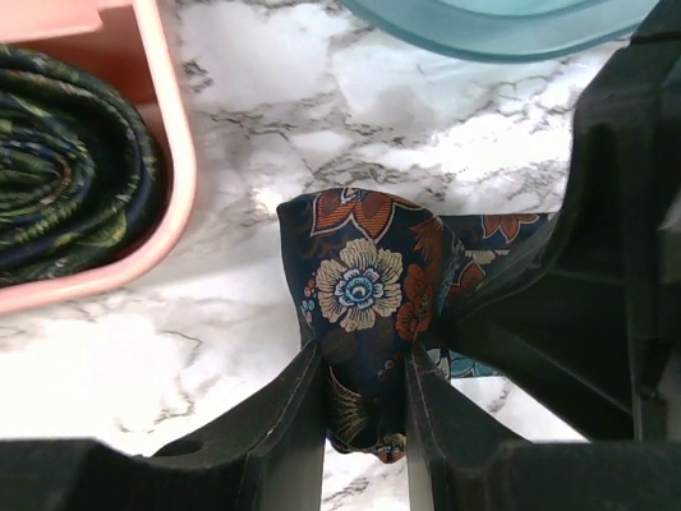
Question: Could you estimate how far the fabric near x=69, y=164 is from the fingertips of the gripper in cm? Roughly is fine.
Answer: Approximately 10 cm.

Question: How much lateral travel brings the tool tip in line with the pink tray near x=100, y=26 in cm? Roughly is fine.
Answer: I'd say 6 cm left.

Question: Does reaching the teal bin near x=481, y=19 mean moving the hand left or right?
Answer: The answer is right.

Question: Along the tool's pointing axis, how far past the tip is the pink tray near x=100, y=26 in cm? Roughly is fine.
Answer: The pink tray near x=100, y=26: 5 cm.

